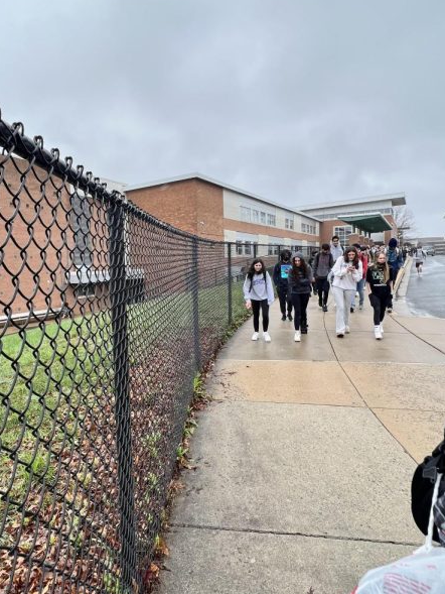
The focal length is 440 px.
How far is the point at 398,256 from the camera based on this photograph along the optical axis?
1407cm

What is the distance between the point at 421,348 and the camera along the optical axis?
7215mm

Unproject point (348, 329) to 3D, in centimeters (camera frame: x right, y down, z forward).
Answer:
(232, 60, 839)

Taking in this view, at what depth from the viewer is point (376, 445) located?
3.87 m

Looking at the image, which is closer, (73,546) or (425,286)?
(73,546)

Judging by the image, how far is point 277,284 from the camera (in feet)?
30.8

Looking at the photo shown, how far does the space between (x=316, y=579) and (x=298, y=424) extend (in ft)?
6.18

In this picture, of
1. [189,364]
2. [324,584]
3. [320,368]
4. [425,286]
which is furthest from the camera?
[425,286]

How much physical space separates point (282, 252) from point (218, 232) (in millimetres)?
25678

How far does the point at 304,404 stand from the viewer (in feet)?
15.5

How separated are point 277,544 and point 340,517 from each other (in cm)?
50

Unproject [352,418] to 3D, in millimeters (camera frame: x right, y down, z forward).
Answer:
(1261, 1180, 4424)

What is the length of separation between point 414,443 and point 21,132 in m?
3.85

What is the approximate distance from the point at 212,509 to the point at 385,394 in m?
2.80

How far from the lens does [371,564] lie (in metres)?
2.52

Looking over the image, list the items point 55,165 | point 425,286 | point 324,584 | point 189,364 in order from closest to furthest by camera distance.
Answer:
point 55,165
point 324,584
point 189,364
point 425,286

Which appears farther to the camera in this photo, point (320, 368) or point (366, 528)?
point (320, 368)

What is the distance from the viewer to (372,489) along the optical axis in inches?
127

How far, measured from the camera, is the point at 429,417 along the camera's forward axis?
14.6ft

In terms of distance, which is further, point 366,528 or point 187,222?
point 187,222

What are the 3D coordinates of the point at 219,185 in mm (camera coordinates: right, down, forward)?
(-260, -8481, 33702)

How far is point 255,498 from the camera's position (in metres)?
3.11

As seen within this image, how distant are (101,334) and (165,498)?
1.59 metres
